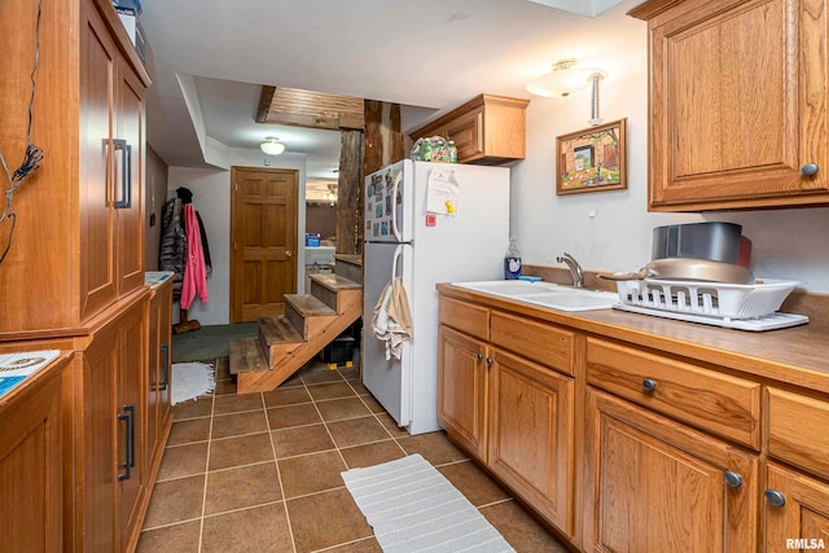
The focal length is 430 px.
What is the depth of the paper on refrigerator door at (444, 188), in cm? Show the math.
Opposite edges: (442, 167), (442, 214)
Real span ≈ 27.7 cm
Span in pixels = 214 - 167 = 47 px
Distance = focal length · real span / span in pixels = 430 · 27.7 / 47 = 253.4 cm
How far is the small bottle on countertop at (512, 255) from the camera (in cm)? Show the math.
Opposite edges: (512, 236), (512, 279)
Real span ≈ 26.3 cm
Span in pixels = 279 - 236 = 43 px
Distance = focal length · real span / span in pixels = 430 · 26.3 / 43 = 263.0 cm
